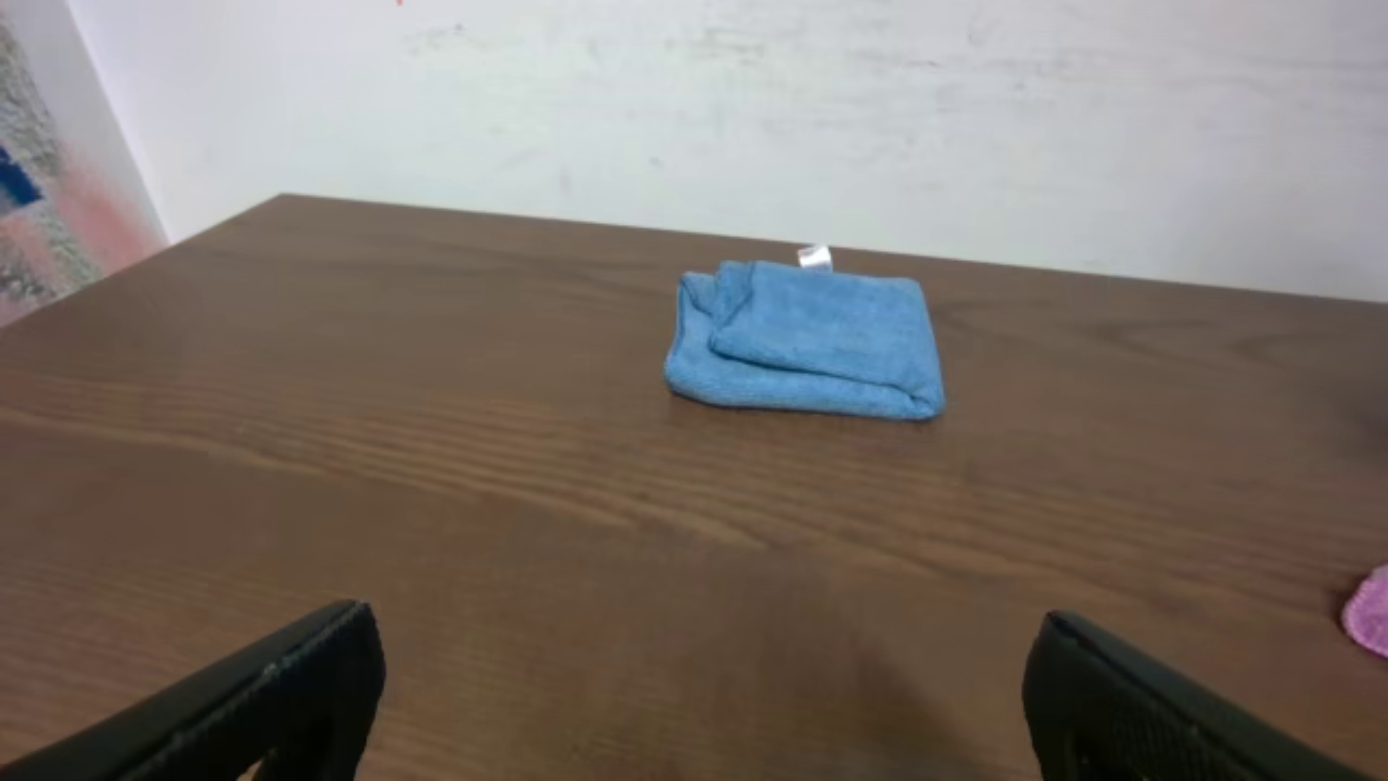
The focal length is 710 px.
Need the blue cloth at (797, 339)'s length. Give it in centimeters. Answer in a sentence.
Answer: My estimate is 15.5 cm.
